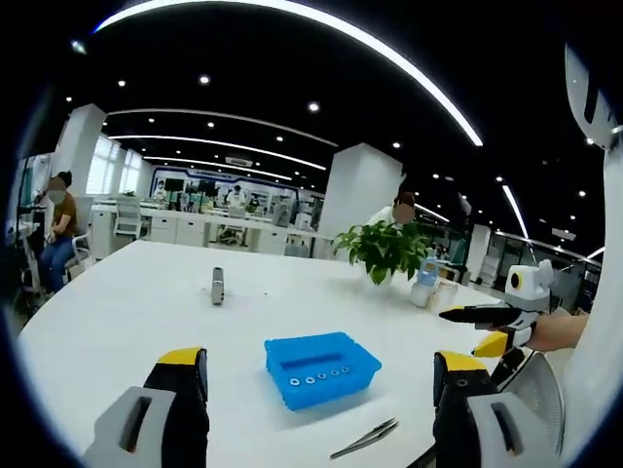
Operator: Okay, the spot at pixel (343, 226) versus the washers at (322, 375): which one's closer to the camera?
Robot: The washers at (322, 375) is closer to the camera.
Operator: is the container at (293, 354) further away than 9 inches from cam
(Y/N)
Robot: Y
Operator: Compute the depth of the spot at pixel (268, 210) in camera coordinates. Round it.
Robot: 520 centimeters or so.
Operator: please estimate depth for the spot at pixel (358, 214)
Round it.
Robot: Roughly 306 centimeters from the viewpoint.
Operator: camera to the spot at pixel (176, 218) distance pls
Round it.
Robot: Looks like 205 centimeters.
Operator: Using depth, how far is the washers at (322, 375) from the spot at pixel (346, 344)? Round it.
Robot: My estimate is 8 centimeters.
